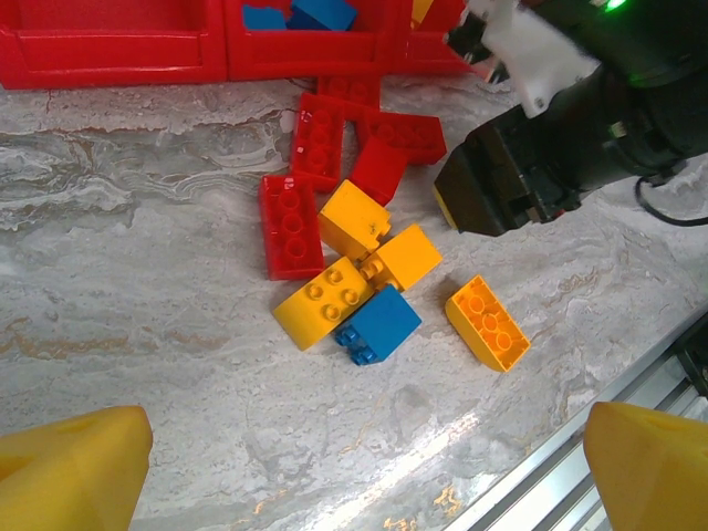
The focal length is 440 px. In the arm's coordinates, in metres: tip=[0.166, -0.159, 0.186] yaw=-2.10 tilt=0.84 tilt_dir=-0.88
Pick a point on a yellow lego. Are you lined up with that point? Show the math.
Yellow lego: at (478, 315)
Going straight down, the gripper lands at: (256, 420)
Offset right in the image ≈ 0.146 m
Offset up in the image ≈ 0.069 m
Image right, in the arm's axes = (cos(yaw), sin(yaw)) = (cos(-2.10), sin(-2.10)) = (-0.505, -0.863)
Image up, in the arm's axes = (-sin(yaw), cos(yaw)) = (0.863, -0.505)
Move = offset right · image right + offset up · image up = 0.146 · (-0.505, -0.863) + 0.069 · (0.863, -0.505) = (-0.014, -0.161) m
Target = tip + move = (0.166, -0.159) + (-0.014, -0.161) = (0.152, -0.320) m
Length of the move = √((-0.014)² + (-0.161)²) = 0.162 m
Lined up (within 0.02 m)? 0.162 ≥ 0.02, so no
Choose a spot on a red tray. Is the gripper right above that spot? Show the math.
Red tray: at (58, 43)
Going straight down, the gripper lands at: (256, 420)
Offset right in the image ≈ -0.126 m
Offset up in the image ≈ 0.189 m
Image right, in the arm's axes = (cos(yaw), sin(yaw)) = (cos(-2.10), sin(-2.10)) = (-0.505, -0.863)
Image up, in the arm's axes = (-sin(yaw), cos(yaw)) = (0.863, -0.505)
Move = offset right · image right + offset up · image up = -0.126 · (-0.505, -0.863) + 0.189 · (0.863, -0.505) = (0.227, 0.013) m
Target = tip + move = (0.166, -0.159) + (0.227, 0.013) = (0.393, -0.146) m
Length of the move = √(0.227² + 0.013²) = 0.227 m
Lined up (within 0.02 m)? 0.227 ≥ 0.02, so no
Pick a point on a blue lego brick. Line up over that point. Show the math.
Blue lego brick: at (384, 321)
Going straight down, the gripper lands at: (256, 420)
Offset right in the image ≈ 0.068 m
Offset up in the image ≈ 0.057 m
Image right, in the arm's axes = (cos(yaw), sin(yaw)) = (cos(-2.10), sin(-2.10)) = (-0.505, -0.863)
Image up, in the arm's axes = (-sin(yaw), cos(yaw)) = (0.863, -0.505)
Move = offset right · image right + offset up · image up = 0.068 · (-0.505, -0.863) + 0.057 · (0.863, -0.505) = (0.015, -0.087) m
Target = tip + move = (0.166, -0.159) + (0.015, -0.087) = (0.181, -0.246) m
Length of the move = √(0.015² + (-0.087)²) = 0.088 m
Lined up before the move (within 0.02 m)? 0.088 ≥ 0.02, so no
